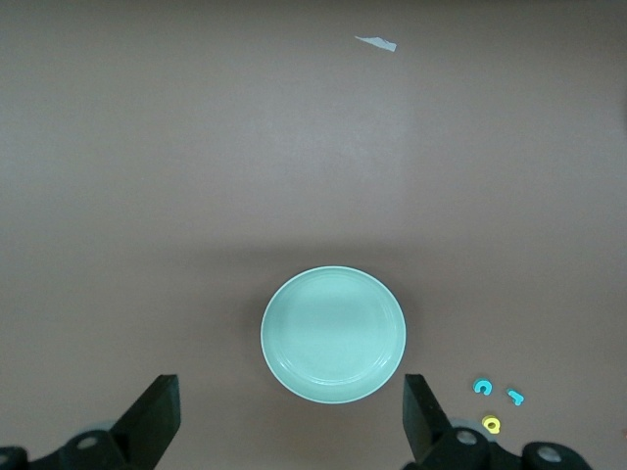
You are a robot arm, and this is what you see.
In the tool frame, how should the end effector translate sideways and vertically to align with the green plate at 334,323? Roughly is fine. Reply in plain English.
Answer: To center the green plate at 334,323 on the tool axis, the gripper moves 35 mm right and 90 mm down.
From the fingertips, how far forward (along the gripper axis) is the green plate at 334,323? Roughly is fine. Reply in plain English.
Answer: Projected onto the approach axis, the distance from the fingertips to the green plate at 334,323 comes to 367 mm.
